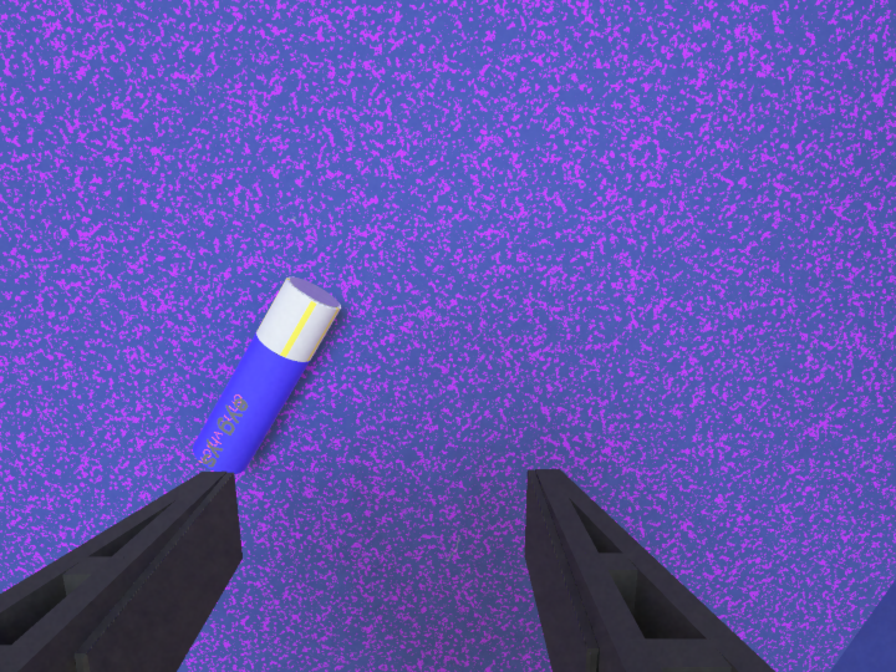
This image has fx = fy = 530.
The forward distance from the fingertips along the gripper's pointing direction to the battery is 40 mm.
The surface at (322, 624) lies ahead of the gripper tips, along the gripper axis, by 55 mm.
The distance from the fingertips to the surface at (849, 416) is 131 mm.
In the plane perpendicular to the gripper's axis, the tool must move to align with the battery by 31 mm to the left and 11 mm up.
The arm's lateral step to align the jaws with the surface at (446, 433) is 11 mm to the right.
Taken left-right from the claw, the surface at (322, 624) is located 26 mm to the left.
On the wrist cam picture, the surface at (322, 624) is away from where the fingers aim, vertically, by 69 mm down.
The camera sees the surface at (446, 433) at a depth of 142 mm.
